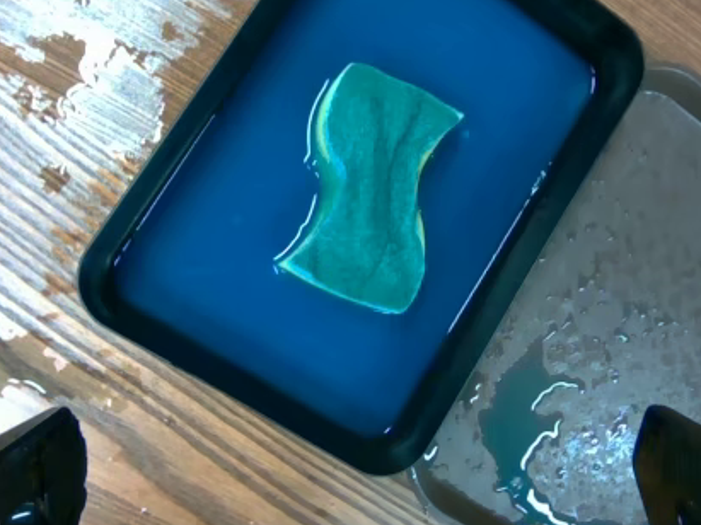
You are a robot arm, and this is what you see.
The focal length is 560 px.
The arm's lateral step to align the jaws with the green sponge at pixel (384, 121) is 0.012 m to the right.
In the gripper's forward direction, the gap from the tips to the green sponge measures 0.204 m.
To bring the jaws onto the green sponge vertically in the wrist view, the gripper should travel 0.004 m up.
